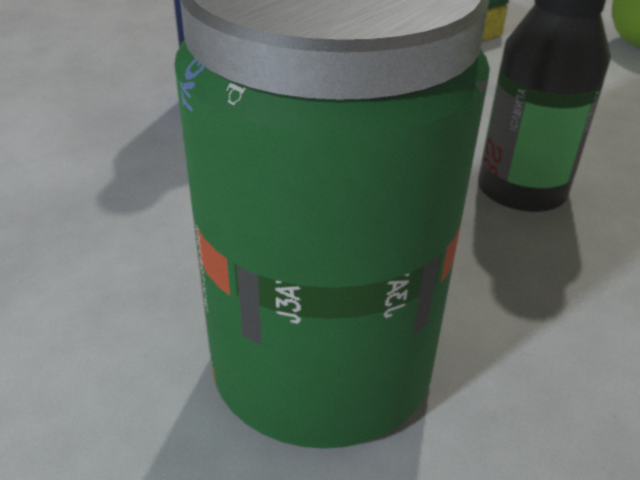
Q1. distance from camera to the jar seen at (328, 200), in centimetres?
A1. 16.4 centimetres

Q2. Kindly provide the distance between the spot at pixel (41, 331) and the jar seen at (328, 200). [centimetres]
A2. 16.7 centimetres

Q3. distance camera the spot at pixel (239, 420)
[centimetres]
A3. 24.5 centimetres

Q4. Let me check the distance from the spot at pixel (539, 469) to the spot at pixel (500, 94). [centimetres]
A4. 17.6 centimetres

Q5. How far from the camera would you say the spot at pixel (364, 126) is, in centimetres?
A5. 15.3 centimetres

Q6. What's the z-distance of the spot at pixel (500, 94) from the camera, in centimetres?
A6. 32.6 centimetres

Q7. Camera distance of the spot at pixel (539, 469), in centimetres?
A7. 23.2 centimetres

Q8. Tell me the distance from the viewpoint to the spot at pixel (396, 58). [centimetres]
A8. 14.7 centimetres

